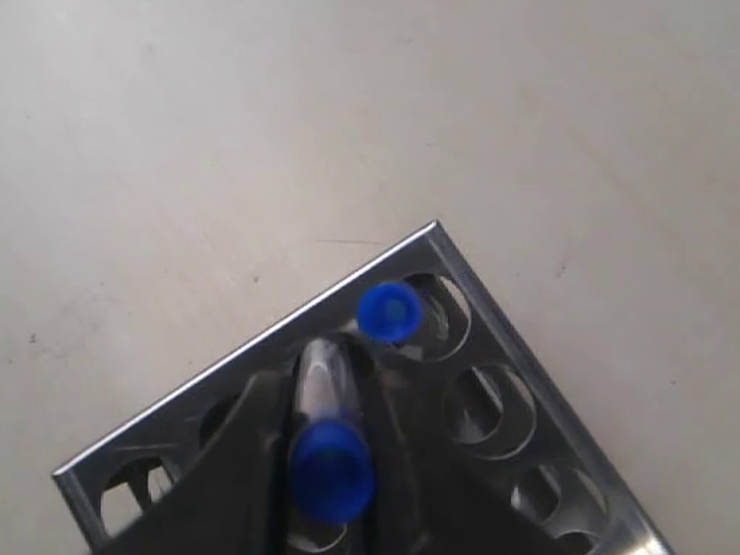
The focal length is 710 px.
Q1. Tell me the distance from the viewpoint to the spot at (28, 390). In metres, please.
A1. 0.251

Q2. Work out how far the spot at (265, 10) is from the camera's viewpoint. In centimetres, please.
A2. 27.5

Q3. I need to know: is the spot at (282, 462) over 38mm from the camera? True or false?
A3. true

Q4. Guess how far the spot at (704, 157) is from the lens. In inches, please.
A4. 10.5

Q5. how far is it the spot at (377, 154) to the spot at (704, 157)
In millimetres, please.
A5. 119

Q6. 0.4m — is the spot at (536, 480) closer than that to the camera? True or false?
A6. true

